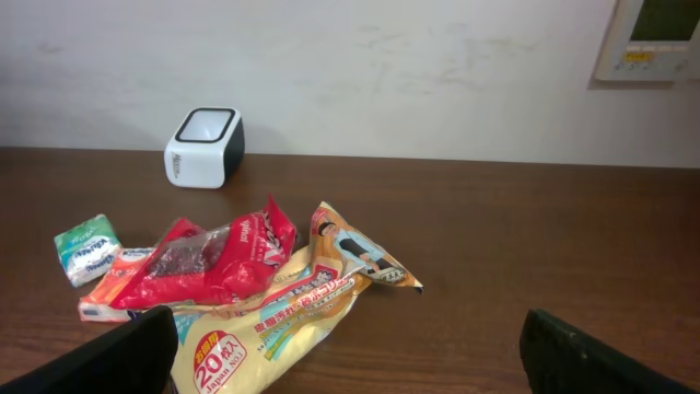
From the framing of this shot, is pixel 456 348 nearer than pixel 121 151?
Yes

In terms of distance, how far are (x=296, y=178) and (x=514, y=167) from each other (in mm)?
358

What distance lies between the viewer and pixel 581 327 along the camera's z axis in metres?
0.305

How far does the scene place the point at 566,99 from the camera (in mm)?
549

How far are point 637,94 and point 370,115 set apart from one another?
1.343 ft

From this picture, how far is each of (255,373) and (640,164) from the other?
0.682 meters

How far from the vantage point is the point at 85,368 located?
0.209 ft

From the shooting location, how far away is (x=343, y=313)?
0.274 m

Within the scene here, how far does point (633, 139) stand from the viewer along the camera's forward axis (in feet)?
1.874

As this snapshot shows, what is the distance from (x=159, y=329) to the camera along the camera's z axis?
0.087 m

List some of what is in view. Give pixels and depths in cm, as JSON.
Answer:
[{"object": "scanner", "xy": [205, 148], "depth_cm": 49.7}, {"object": "yellow bag", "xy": [286, 317], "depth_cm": 25.2}]

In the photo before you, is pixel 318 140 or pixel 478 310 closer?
pixel 478 310

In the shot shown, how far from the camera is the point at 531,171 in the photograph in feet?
1.901

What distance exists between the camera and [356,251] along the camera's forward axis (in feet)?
0.937

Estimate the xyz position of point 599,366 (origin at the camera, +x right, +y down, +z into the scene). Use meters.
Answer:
(0.048, 0.032, 0.066)

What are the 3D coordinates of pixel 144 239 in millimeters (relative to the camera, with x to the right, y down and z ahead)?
(-238, 51, 416)

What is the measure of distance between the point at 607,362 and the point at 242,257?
26.6cm

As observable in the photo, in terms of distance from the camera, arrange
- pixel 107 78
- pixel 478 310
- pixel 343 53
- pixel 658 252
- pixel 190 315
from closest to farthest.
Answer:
pixel 190 315 < pixel 478 310 < pixel 658 252 < pixel 343 53 < pixel 107 78
